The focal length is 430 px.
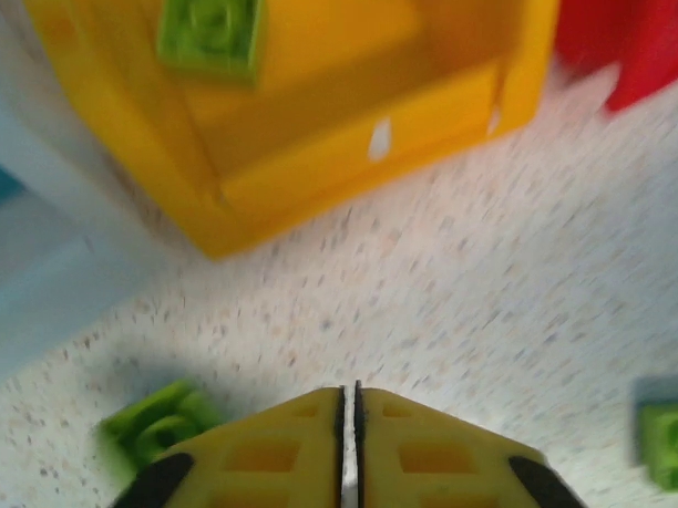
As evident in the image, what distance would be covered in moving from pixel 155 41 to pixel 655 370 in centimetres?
23.5

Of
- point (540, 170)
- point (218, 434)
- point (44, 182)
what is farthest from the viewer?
point (540, 170)

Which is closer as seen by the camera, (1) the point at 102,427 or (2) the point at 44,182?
(2) the point at 44,182

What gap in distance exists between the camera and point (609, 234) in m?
0.18

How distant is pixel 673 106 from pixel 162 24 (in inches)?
8.00

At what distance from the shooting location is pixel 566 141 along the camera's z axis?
6.93 inches

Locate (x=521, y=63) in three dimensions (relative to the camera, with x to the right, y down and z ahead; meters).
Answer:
(0.054, -0.056, 0.125)

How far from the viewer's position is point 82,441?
0.17 meters

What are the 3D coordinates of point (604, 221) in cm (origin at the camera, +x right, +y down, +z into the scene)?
(11.1, -1.3, 17.7)

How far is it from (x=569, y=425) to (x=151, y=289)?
7.05 inches

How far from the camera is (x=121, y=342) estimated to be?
16.6 centimetres

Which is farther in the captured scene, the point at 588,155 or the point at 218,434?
the point at 588,155

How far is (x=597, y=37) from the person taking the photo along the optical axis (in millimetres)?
141

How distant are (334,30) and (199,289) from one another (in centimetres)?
11.3

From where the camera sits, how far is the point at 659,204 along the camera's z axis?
0.18 m

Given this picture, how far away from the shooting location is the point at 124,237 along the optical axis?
0.409ft

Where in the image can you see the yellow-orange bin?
(356, 153)

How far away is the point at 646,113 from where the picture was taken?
0.584ft

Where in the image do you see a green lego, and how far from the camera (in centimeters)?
(212,27), 14.3 centimeters
